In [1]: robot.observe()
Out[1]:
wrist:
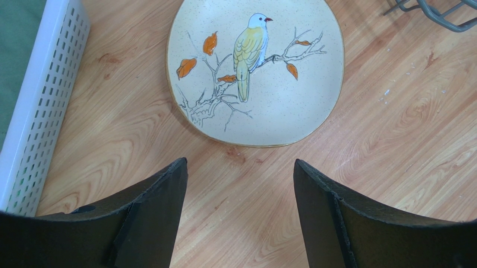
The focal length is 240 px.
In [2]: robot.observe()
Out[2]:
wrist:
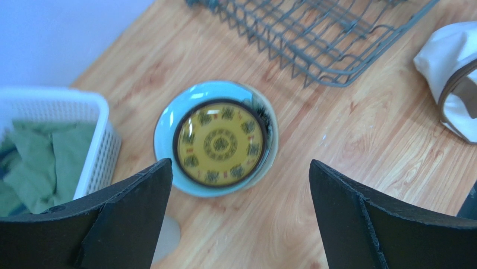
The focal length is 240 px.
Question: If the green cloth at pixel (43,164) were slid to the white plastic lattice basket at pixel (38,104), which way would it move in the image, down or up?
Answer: up

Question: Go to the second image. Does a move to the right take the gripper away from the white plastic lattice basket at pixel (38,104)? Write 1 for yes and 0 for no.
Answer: 1

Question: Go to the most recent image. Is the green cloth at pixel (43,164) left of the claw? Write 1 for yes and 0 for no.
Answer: 1

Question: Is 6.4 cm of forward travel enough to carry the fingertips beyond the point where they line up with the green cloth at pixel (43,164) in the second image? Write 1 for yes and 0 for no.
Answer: 0

